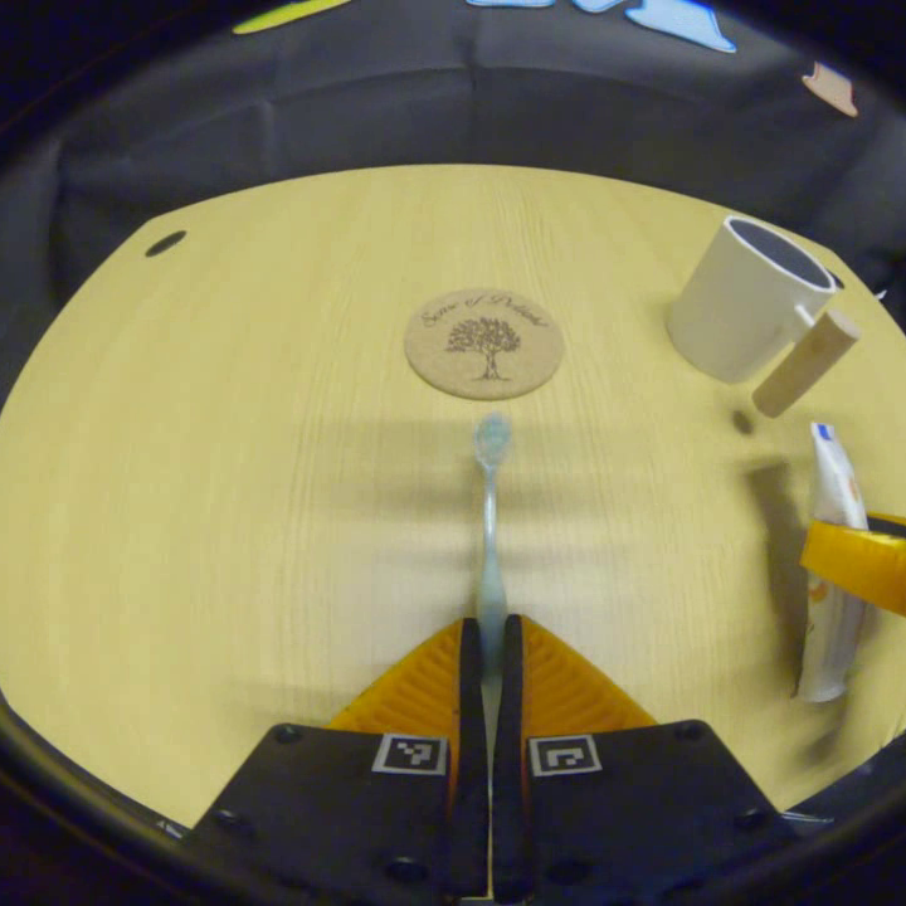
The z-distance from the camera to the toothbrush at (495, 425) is 7.6 in.
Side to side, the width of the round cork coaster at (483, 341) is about 3.7 in.
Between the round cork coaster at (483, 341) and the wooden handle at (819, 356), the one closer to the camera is the wooden handle.
